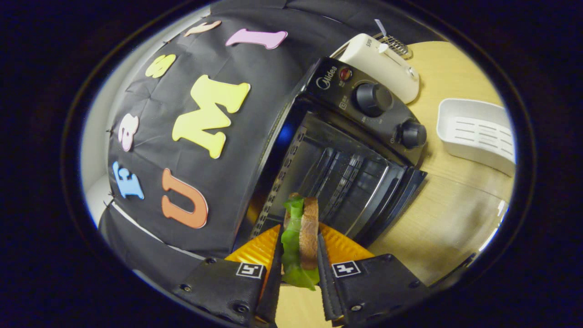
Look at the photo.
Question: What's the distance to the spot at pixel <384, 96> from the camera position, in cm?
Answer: 9.0 cm or so.

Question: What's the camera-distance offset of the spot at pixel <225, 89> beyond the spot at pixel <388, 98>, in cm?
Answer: Estimated 37.9 cm.

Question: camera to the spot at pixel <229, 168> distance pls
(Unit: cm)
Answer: It's 56.1 cm away.

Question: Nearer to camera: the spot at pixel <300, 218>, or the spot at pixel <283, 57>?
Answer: I'd say the spot at pixel <300, 218>.

